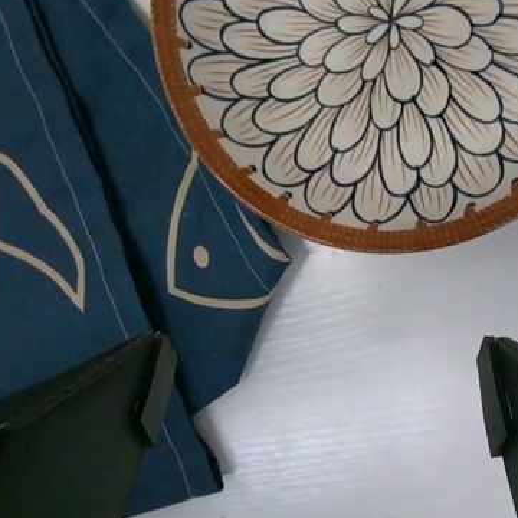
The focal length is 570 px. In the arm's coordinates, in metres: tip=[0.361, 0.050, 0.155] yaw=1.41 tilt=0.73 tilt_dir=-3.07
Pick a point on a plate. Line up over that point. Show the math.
Plate: pixel (392, 92)
Where the gripper would land: (392, 269)
Error right in the image ≈ 0.000 m
Error up in the image ≈ 0.085 m
Image right, in the arm's axes = (cos(yaw), sin(yaw)) = (cos(1.41), sin(1.41)) = (0.160, 0.987)
Image up, in the arm's axes = (-sin(yaw), cos(yaw)) = (-0.987, 0.160)
Move = error right × image right + error up × image up = 0.000 × (0.160, 0.987) + 0.085 × (-0.987, 0.160) = (-0.084, 0.014) m
New position = tip + move = (0.361, 0.050) + (-0.084, 0.014) = (0.277, 0.064) m
Length of the move = √((-0.084)² + 0.014²) = 0.085 m
Lined up already (within 0.02 m)? 0.085 ≥ 0.02, so no
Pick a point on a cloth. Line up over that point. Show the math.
Cloth: pixel (20, 111)
Where the gripper would land: (392, 269)
Error right in the image ≈ -0.201 m
Error up in the image ≈ 0.082 m
Image right, in the arm's axes = (cos(yaw), sin(yaw)) = (cos(1.41), sin(1.41)) = (0.160, 0.987)
Image up, in the arm's axes = (-sin(yaw), cos(yaw)) = (-0.987, 0.160)
Move = error right × image right + error up × image up = -0.201 × (0.160, 0.987) + 0.082 × (-0.987, 0.160) = (-0.113, -0.185) m
New position = tip + move = (0.361, 0.050) + (-0.113, -0.185) = (0.248, -0.135) m
Length of the move = √((-0.113)² + (-0.185)²) = 0.217 m
Lined up already (within 0.02 m)? 0.217 ≥ 0.02, so no
